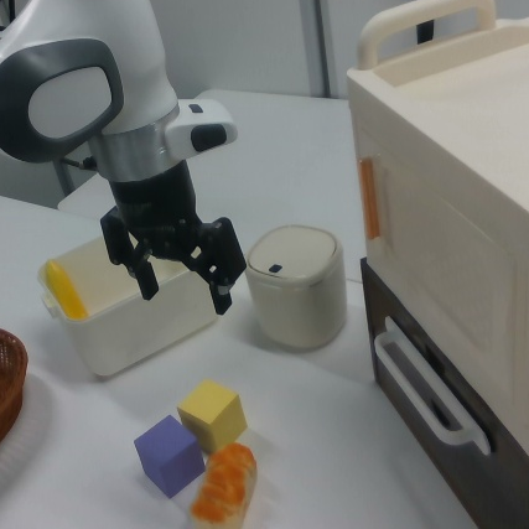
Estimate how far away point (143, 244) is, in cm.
73.1
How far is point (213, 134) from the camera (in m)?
0.659
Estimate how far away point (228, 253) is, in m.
0.697
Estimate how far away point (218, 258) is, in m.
0.696
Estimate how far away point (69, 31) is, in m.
0.569
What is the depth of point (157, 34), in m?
0.622
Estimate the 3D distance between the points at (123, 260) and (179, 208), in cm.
12.6
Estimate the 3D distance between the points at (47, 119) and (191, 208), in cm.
18.7
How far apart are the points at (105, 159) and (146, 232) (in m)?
0.105
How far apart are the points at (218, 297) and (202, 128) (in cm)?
17.5
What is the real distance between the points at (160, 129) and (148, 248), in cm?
14.3
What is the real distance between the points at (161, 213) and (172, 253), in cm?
5.3
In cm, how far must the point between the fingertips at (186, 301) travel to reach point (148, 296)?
4.4
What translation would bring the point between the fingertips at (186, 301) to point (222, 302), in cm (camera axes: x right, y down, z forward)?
3.5, -0.2, -3.9
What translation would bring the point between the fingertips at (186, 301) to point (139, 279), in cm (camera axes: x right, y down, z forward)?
-4.9, -2.3, 0.3
